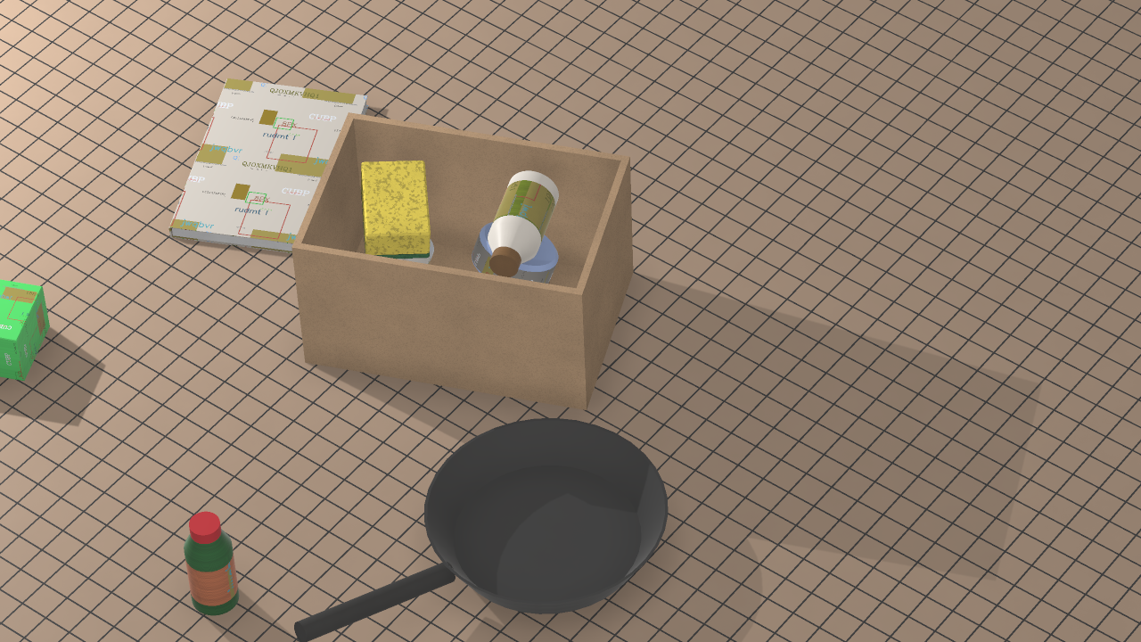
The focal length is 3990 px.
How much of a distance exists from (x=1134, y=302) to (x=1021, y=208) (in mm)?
176

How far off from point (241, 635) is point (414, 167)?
0.53m

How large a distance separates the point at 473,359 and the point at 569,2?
0.60 m

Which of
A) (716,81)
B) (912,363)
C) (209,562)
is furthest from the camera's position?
(716,81)

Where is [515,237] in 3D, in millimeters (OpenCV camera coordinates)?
(-55, -84, 4008)

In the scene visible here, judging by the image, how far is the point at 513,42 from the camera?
4.45 meters

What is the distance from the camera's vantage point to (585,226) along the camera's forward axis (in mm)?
4153

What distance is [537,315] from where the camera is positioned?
3979 millimetres

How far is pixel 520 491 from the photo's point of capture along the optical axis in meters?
3.99

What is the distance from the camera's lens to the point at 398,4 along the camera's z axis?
4494 mm

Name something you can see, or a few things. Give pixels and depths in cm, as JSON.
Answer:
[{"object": "bottle", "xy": [521, 221], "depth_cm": 401.5}]

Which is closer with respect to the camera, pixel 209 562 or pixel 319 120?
pixel 209 562

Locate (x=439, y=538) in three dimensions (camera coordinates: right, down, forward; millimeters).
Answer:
(-128, 213, 3918)

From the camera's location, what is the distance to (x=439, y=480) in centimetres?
395.1

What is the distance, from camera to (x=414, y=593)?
3.85 m

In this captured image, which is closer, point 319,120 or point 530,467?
point 530,467

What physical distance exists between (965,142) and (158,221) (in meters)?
0.87

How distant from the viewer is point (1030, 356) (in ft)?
13.44
